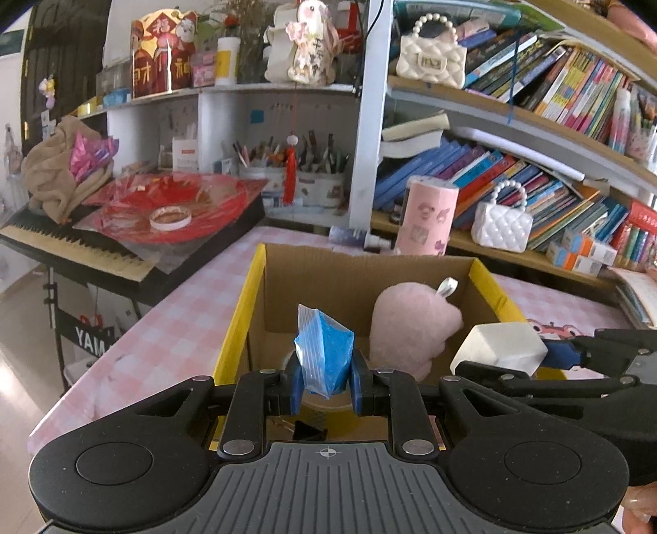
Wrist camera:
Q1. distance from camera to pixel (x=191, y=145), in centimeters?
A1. 68.5

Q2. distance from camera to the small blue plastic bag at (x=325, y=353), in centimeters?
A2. 12.3

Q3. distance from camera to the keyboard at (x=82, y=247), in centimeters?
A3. 47.5

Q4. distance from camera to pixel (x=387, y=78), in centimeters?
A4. 45.1

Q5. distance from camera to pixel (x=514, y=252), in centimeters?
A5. 55.1

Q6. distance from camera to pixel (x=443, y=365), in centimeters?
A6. 32.8

